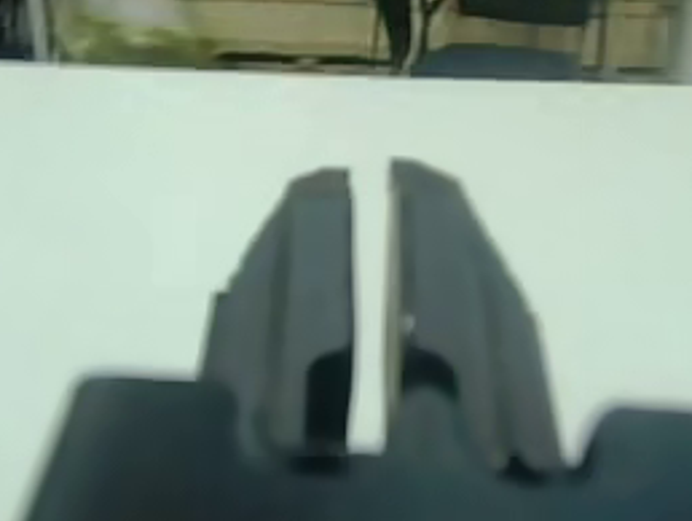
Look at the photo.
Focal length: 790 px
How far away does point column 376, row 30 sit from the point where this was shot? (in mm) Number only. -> 2520
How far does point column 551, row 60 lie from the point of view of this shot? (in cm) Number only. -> 227.6
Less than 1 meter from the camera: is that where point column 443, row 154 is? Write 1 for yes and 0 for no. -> 1
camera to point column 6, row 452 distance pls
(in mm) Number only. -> 229
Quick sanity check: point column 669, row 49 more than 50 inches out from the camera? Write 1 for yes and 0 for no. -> 1
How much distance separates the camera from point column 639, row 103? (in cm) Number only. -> 61.3
